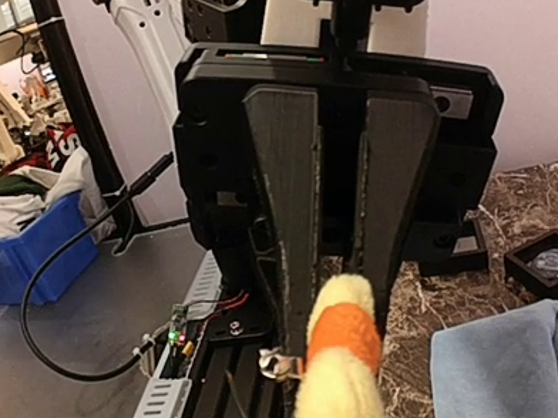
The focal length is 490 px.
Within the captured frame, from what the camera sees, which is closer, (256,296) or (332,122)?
(332,122)

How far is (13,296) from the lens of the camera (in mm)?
652

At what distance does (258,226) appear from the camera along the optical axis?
0.498ft

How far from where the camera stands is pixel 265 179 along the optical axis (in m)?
0.112

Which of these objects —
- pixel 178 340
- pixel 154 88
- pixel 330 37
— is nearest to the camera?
pixel 330 37

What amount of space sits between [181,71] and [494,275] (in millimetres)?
387

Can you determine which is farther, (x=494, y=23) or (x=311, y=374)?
(x=494, y=23)

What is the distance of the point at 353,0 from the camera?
109 mm

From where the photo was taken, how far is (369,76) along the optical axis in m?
0.131

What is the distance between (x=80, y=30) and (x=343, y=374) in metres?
0.712

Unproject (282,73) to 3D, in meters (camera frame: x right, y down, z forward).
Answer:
(0.001, -0.037, 0.129)

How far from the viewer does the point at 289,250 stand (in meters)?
0.105

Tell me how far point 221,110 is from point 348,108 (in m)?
0.035

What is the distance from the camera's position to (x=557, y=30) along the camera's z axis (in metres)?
0.551

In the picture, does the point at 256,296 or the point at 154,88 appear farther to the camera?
the point at 256,296

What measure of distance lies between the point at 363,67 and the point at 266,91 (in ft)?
0.118

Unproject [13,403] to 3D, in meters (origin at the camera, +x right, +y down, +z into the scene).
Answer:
(-0.294, 0.209, 0.452)

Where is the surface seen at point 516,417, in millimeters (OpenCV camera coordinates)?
(116, 104, 206)

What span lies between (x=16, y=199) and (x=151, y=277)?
253mm

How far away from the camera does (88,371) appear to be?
472 millimetres

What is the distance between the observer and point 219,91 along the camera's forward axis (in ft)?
0.422

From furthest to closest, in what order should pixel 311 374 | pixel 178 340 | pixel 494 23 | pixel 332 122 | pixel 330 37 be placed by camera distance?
pixel 494 23 > pixel 178 340 > pixel 330 37 > pixel 332 122 > pixel 311 374

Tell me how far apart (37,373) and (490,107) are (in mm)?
537
